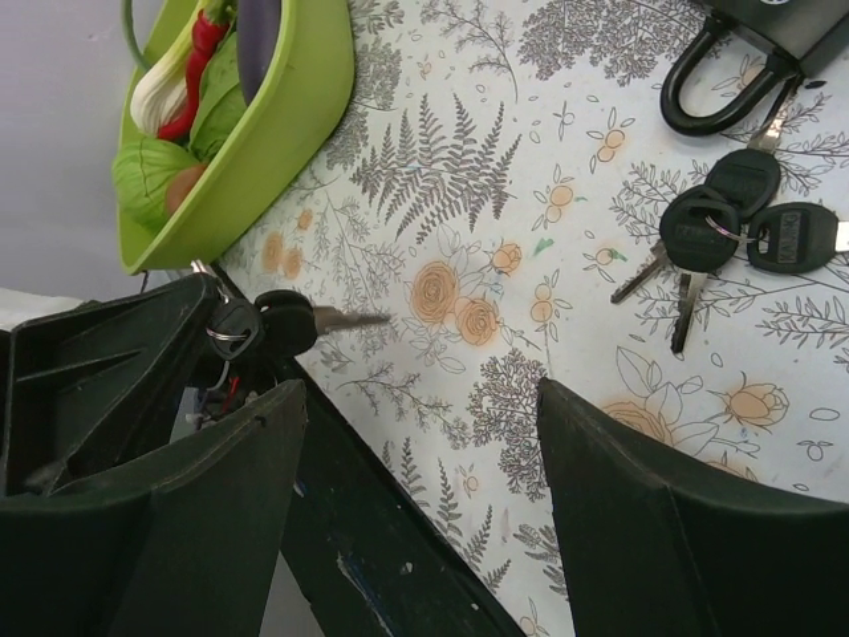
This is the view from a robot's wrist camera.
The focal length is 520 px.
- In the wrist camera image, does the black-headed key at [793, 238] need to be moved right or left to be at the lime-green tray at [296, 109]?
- left
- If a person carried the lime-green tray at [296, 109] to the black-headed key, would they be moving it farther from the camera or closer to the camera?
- closer
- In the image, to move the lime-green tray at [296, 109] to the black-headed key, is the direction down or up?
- down
